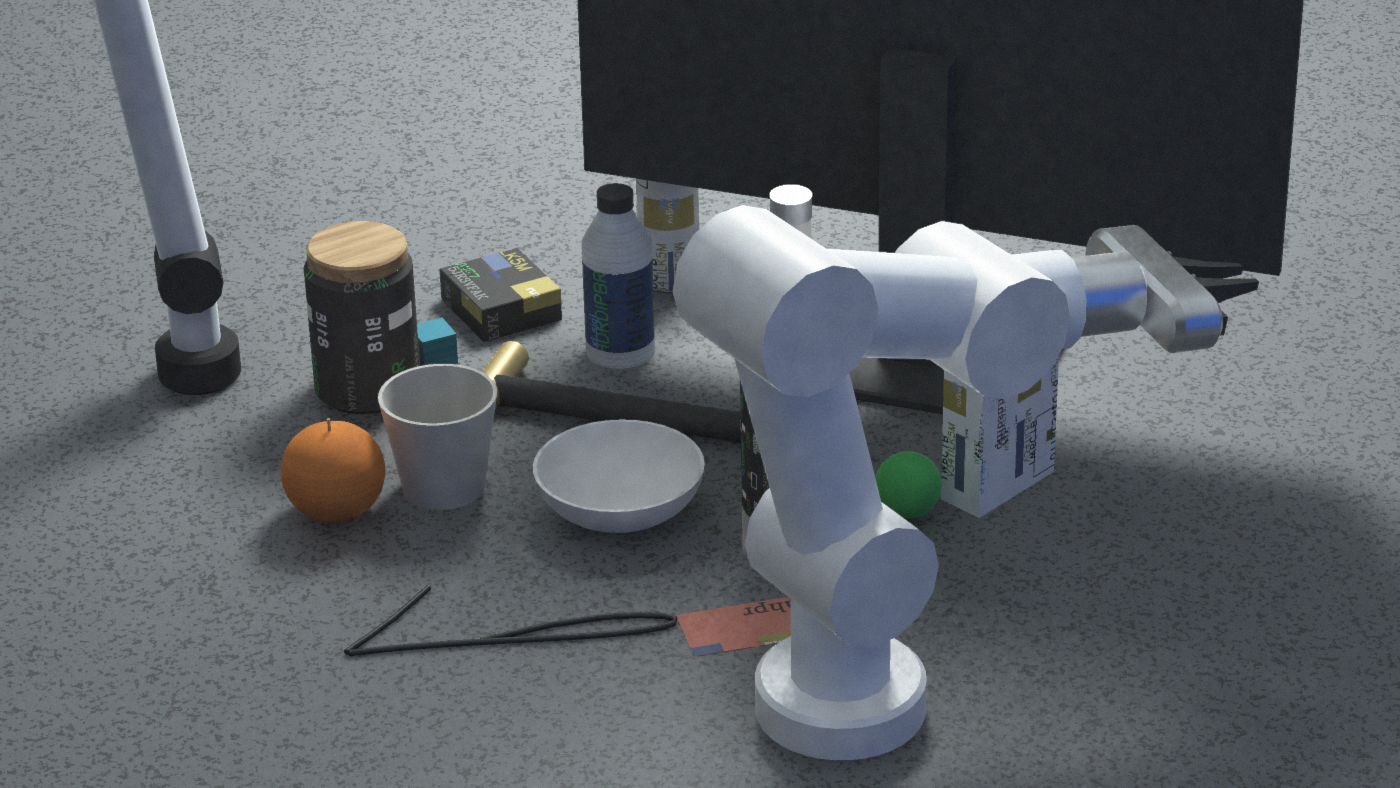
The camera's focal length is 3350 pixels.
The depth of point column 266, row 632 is 2.46 m.
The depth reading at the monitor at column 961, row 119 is 2.65 m.
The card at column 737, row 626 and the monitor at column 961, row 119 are 0.47 m apart.
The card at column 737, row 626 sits 2.45 m from the camera.
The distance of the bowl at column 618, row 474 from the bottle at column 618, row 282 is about 0.19 m.
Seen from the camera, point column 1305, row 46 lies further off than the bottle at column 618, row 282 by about 0.54 m.
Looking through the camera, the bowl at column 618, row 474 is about 2.62 m away.
